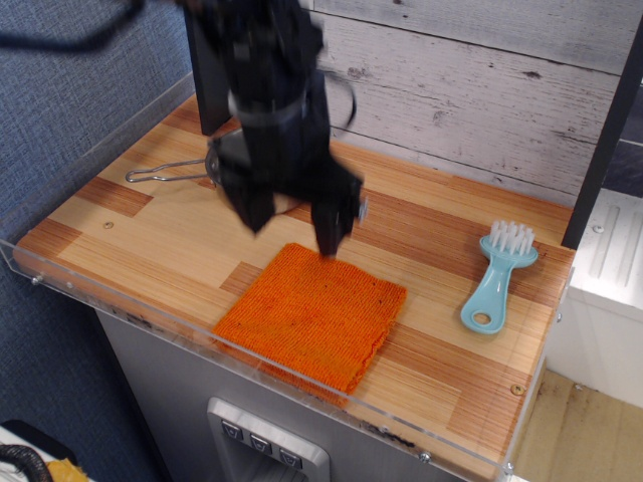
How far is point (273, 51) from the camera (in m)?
0.286
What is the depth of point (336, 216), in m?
0.346
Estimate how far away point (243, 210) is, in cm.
38.6
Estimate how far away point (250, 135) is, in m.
0.330
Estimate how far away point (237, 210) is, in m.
0.391
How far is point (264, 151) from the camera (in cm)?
33.4
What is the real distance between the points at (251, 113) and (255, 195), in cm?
9.0
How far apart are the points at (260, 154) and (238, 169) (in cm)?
3.7
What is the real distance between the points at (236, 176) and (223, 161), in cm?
1.6
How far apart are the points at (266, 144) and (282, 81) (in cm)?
4.0
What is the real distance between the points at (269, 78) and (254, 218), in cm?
12.4
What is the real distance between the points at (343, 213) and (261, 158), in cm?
5.6
